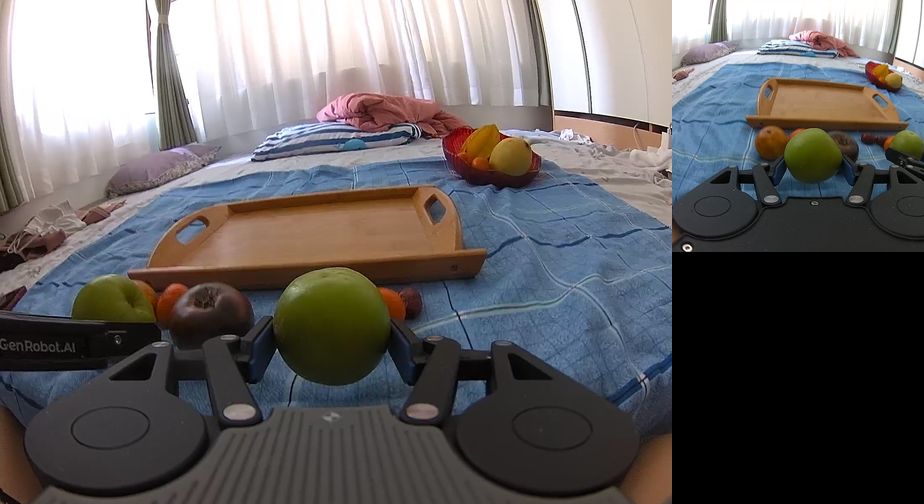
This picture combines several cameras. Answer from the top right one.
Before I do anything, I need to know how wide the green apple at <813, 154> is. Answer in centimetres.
Approximately 5 cm.
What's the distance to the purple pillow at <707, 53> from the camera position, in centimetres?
That's 90 cm.
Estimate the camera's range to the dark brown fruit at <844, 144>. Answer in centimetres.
Looks like 20 cm.
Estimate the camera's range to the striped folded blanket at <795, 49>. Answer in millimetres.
1111 mm.
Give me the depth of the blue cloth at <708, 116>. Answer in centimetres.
Roughly 28 cm.
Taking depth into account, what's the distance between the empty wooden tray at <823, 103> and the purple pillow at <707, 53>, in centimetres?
Around 122 cm.
